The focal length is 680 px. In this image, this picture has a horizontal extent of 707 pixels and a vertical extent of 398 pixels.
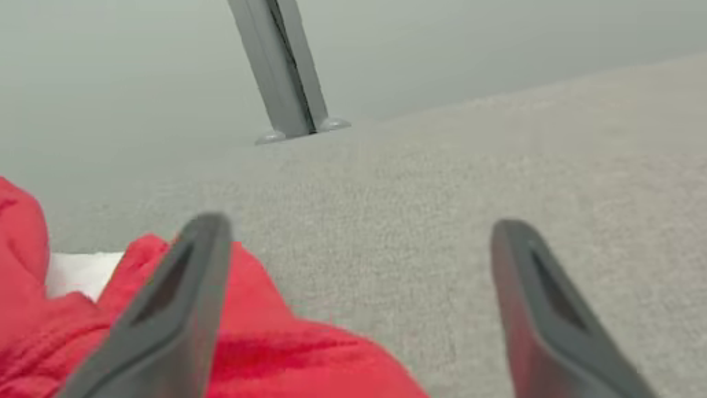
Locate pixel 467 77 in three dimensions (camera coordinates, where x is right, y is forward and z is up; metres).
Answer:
(0.115, 0.675, 0.124)

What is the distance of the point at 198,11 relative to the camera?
65.3cm

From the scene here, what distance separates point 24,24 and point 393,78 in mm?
369

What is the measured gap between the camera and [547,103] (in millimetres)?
369

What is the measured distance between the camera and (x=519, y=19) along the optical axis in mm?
642

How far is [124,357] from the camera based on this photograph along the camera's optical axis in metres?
0.078

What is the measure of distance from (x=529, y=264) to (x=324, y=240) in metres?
0.205

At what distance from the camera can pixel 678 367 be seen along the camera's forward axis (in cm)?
19.7

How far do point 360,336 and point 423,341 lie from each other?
2.5cm

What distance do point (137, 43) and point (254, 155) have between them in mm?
330

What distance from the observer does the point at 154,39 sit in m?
0.669

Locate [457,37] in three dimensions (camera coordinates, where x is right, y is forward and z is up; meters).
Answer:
(0.102, 0.654, 0.159)

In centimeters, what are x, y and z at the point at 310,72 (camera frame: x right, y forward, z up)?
(-4.3, 68.0, 12.9)

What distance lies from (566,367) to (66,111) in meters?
0.723

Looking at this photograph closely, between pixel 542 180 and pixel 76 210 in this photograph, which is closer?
pixel 542 180

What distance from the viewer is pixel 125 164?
74.0cm

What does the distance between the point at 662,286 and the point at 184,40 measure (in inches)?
21.76

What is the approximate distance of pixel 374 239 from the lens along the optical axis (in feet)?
0.946

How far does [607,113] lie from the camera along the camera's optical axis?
0.338 m
